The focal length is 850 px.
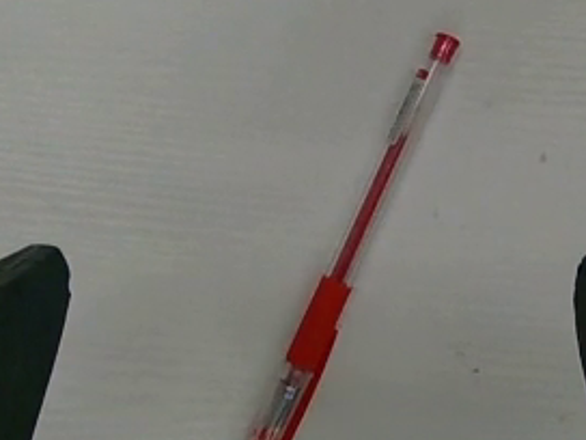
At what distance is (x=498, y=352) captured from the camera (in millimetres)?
276

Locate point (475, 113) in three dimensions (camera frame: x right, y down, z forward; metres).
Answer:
(0.058, -0.034, 0.262)

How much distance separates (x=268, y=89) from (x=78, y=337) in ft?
0.314

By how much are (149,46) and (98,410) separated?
0.374 ft

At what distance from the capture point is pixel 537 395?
28.0cm

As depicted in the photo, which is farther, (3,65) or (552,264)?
(552,264)

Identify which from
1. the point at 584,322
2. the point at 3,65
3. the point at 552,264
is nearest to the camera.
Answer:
the point at 584,322

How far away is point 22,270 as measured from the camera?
0.135 m

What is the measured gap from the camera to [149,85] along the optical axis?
0.254m

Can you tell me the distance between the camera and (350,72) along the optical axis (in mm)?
257

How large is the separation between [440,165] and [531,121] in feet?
0.106

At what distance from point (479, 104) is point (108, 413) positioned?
0.151m

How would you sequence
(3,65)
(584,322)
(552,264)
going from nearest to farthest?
1. (584,322)
2. (3,65)
3. (552,264)

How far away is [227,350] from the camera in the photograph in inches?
10.62

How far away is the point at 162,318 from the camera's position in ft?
0.874

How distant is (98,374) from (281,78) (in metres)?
0.107

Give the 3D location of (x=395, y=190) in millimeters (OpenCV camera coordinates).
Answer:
(32, -9, 264)

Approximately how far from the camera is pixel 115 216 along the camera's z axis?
0.853 feet

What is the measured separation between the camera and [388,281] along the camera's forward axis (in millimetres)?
269

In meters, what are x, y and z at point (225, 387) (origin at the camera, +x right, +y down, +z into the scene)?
(-0.021, 0.052, 0.272)

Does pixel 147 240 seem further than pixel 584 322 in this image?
Yes

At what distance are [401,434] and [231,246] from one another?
0.084 meters
